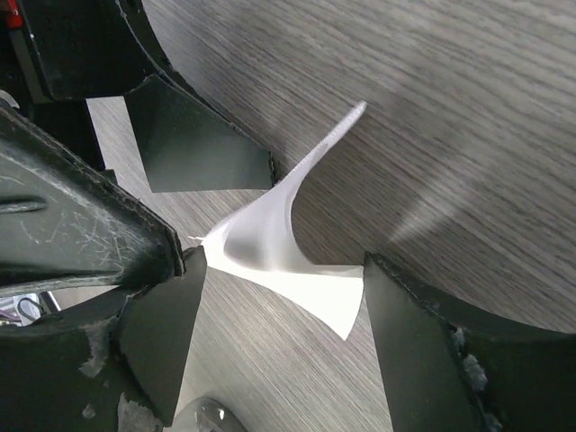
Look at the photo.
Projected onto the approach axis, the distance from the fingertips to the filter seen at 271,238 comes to 2.7 centimetres.
